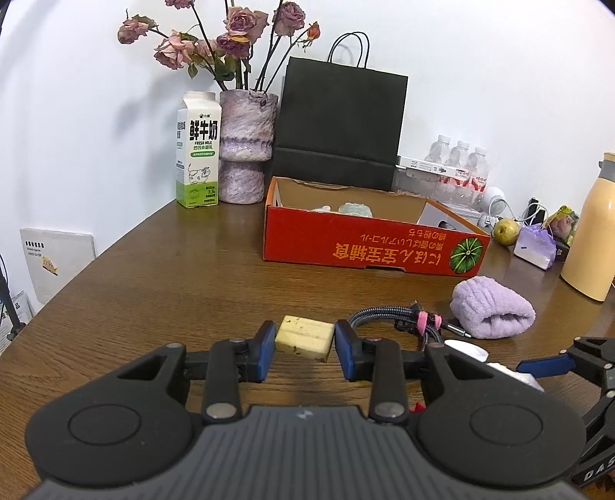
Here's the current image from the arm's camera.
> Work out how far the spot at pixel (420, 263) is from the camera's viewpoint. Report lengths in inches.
Estimated at 14.8 inches.
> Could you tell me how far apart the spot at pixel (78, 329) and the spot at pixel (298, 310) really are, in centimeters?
About 21.4 centimeters apart.
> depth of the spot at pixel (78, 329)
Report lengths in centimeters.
Close to 18.9 centimeters.
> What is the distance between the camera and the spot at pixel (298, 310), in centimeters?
The spot at pixel (298, 310) sits about 27.5 centimeters away.
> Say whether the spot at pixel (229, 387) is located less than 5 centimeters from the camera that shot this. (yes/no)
No
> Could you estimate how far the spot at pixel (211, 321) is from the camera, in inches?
That's 9.5 inches.
